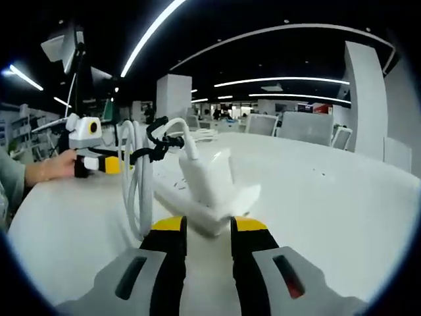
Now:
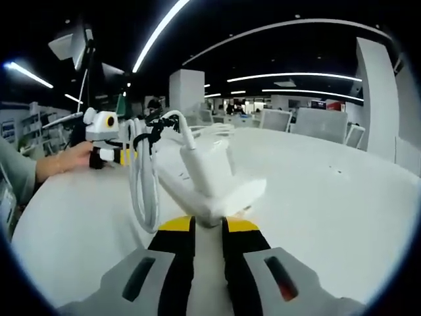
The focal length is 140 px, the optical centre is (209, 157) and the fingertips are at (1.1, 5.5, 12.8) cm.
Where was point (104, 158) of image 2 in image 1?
[88, 167]
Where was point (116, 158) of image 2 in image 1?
[101, 167]
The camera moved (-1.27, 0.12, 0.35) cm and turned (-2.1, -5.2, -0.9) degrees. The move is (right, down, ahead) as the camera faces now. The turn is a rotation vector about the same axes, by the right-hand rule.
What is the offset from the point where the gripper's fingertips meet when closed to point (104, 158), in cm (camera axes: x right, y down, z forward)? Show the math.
Same point in image 1: (88, 167)
Lens distortion: too large to triangulate
Depth by eye ~ 20.4 cm
Right of the camera ~ -19.4 cm
Down from the camera ~ 0.1 cm
From the fingertips = (right, down, depth) - fingertips = (-19.4, 0.1, 20.4) - (1.1, 5.5, 12.8) = (-20.5, -5.4, 7.6) cm
Would closing now pinch that exact spot? no
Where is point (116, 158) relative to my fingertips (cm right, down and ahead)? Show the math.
Same point in image 1: (101, 167)
Lens distortion: too large to triangulate
Depth by eye ~ 21.1 cm
Right of the camera ~ -16.7 cm
Down from the camera ~ 0.2 cm
From the fingertips = (right, down, depth) - fingertips = (-16.7, 0.2, 21.1) - (1.1, 5.5, 12.8) = (-17.8, -5.3, 8.3) cm
Would closing now pinch that exact spot? no
